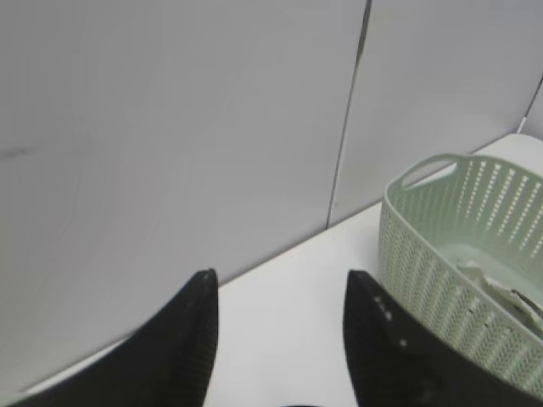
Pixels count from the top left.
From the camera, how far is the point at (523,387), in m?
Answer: about 0.246 m
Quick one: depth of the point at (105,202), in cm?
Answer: about 24.7 cm
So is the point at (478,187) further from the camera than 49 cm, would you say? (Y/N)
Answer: N
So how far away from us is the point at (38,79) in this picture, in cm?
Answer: about 19.3 cm
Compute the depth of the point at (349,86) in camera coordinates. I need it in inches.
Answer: about 13.2 in
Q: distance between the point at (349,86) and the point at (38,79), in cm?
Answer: about 22.4 cm
